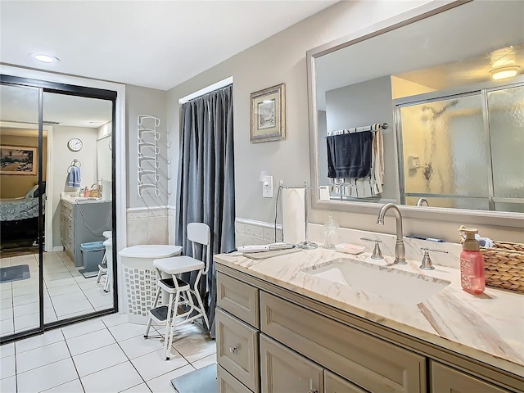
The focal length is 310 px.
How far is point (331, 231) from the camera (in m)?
1.640
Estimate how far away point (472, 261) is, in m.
0.997
